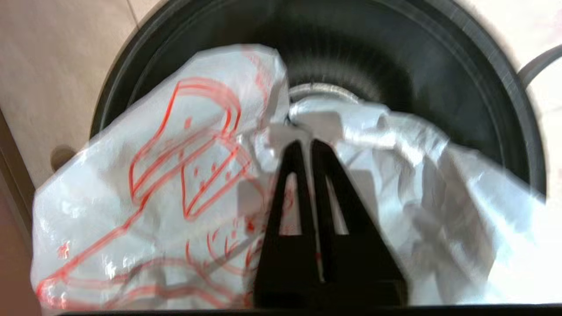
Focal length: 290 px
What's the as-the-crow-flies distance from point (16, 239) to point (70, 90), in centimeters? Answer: Roughly 25.4 centimeters.
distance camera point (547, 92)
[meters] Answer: It's about 0.355 meters away.
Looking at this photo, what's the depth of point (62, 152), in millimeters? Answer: Depth: 474 millimeters.
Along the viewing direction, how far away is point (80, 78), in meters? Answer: Looks like 0.460 meters.
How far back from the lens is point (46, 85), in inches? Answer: Estimated at 18.5 inches.
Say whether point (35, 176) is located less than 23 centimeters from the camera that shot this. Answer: no
